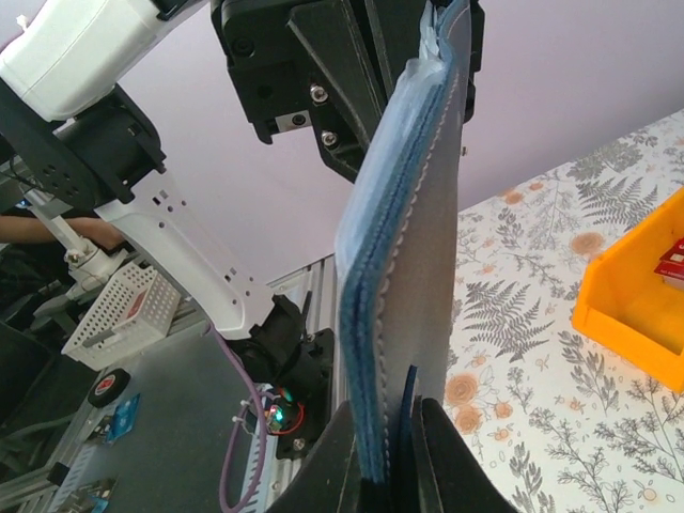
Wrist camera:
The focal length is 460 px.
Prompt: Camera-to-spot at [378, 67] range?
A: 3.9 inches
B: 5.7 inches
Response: B

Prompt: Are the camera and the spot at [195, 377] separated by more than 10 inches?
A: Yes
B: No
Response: A

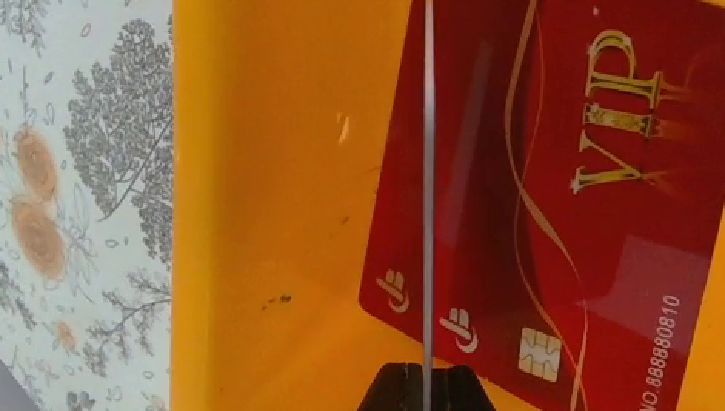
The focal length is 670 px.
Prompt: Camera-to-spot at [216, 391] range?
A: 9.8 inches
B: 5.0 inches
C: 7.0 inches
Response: B

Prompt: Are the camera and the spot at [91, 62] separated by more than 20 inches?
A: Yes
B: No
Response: B

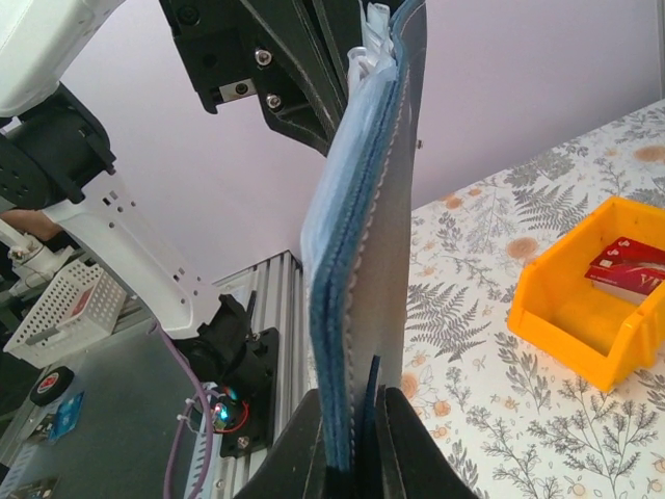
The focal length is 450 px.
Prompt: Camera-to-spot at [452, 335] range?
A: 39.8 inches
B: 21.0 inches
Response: B

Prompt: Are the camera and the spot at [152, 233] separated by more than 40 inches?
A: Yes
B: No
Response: B

